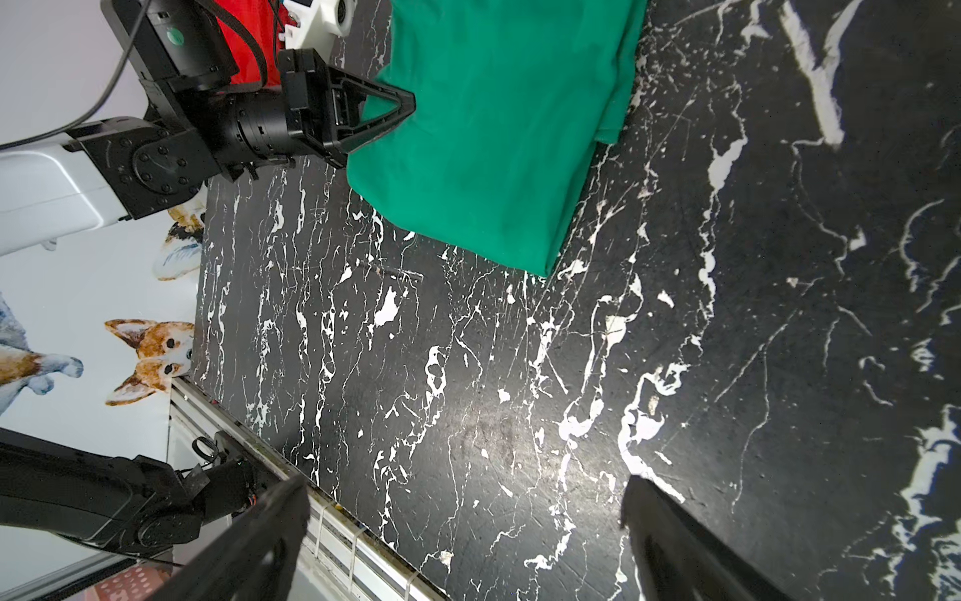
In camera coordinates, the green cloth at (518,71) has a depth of 10.1 inches.
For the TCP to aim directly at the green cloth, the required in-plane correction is 1.5 inches to the right and 4.8 inches up.
